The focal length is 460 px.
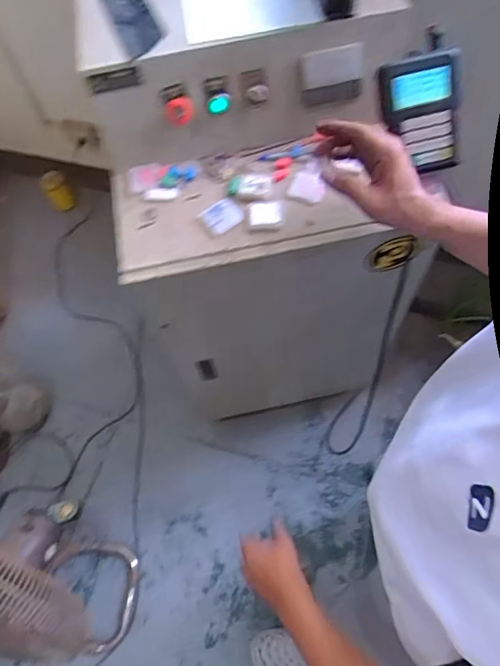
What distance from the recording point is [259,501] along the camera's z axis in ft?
4.819

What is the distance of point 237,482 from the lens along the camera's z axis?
4.874 ft

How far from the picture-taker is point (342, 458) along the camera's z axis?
1491 mm

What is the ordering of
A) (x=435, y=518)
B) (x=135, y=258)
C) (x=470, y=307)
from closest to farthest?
(x=435, y=518), (x=135, y=258), (x=470, y=307)

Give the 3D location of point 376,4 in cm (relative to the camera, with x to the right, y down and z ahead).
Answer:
(20.2, -52.6, 73.2)

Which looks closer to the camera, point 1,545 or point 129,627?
point 1,545

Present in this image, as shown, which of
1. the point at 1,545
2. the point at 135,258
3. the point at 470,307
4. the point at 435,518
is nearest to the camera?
the point at 435,518

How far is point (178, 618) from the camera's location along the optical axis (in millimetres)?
1361

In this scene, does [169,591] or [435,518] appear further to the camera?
[169,591]

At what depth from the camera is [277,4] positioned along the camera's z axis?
30.42 inches

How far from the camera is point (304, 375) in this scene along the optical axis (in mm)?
1282

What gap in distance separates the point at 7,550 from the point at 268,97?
3.755 feet

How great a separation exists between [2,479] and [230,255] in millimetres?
1286

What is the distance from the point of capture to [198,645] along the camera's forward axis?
131.8cm

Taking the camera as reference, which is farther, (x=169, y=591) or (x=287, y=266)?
(x=169, y=591)

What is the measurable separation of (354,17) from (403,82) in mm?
226

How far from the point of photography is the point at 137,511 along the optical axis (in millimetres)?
1469

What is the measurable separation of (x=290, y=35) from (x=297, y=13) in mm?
32

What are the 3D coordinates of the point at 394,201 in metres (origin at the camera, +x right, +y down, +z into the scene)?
(0.147, -0.134, 0.466)

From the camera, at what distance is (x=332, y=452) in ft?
4.726

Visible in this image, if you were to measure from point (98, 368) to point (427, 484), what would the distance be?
5.225 feet

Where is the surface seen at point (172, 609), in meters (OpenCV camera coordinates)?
(-0.232, 0.829, 1.372)

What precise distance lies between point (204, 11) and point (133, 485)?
130.4 centimetres
